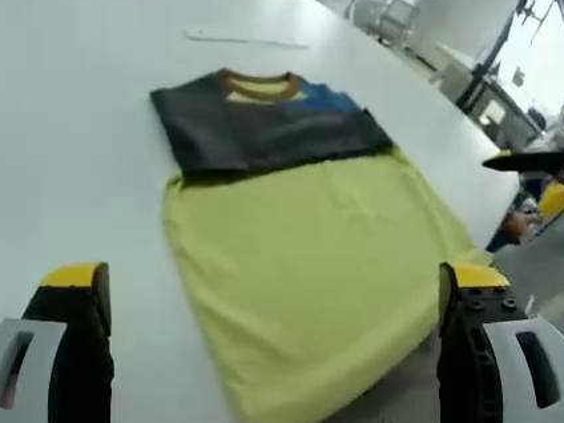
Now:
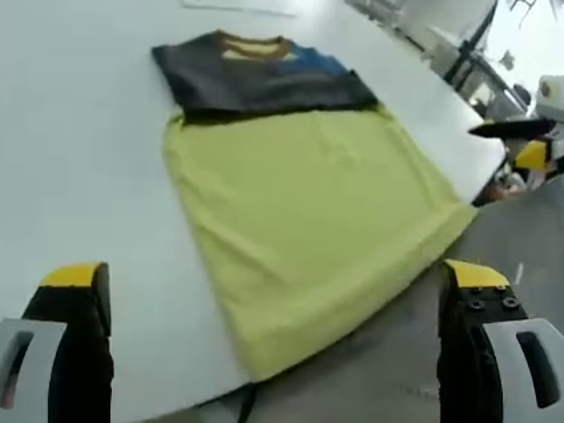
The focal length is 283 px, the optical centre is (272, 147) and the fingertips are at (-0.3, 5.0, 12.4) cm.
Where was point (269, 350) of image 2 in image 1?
out of view
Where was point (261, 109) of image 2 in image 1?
[267, 165]
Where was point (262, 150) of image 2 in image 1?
[268, 214]
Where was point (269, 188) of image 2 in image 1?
[275, 257]
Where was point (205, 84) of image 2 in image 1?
[206, 136]
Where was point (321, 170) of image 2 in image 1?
[331, 231]
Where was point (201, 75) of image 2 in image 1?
[203, 125]
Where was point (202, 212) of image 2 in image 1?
[204, 290]
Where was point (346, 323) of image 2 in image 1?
[353, 393]
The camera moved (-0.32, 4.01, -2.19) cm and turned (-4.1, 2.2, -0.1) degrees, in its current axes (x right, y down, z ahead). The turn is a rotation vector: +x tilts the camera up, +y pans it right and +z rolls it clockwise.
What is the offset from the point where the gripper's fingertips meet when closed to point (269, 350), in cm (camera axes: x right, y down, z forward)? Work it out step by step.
Match in image 1: out of view, so can't triangulate
Estimated depth: about 15.5 cm
Right of the camera: about -0.2 cm
Down from the camera: about 13.7 cm
Offset = (right, down, depth) - fingertips = (-0.2, 13.7, 15.5) - (-0.3, 5.0, 12.4) = (0.1, 8.7, 3.1) cm
Between the fingers? no
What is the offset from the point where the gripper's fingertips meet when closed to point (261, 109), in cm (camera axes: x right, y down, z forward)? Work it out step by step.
Match in image 1: (267, 165)
Lens distortion: small
Corrected for the turn = (267, 165) rotated by (4.1, -2.2, 0.1) degrees = (256, 145)
Shift in y = 145 - 109 = 36 px
Pixels from centre = 145 - 147 = -2 px
Depth = (focal length * move down - pixels from centre * move ahead) / shift = (283 * 4.01 - (-2) * (-2.19)) / 36 = (1134.83 - 4.38) / 36 = 1130.45 / 36 = 31.4 cm
Right of the camera = (x - centre x) * depth / focal length = (261 - 272) * 31.4 / 283 = -1.2 cm
Down from the camera = (y - centre y) * depth / focal length = (109 - 147) * 31.4 / 283 = -4.2 cm
Offset = (right, down, depth) - fingertips = (-1.2, -4.2, 31.4) - (-0.3, 5.0, 12.4) = (-0.9, -9.2, 19.0) cm
Between the fingers? no
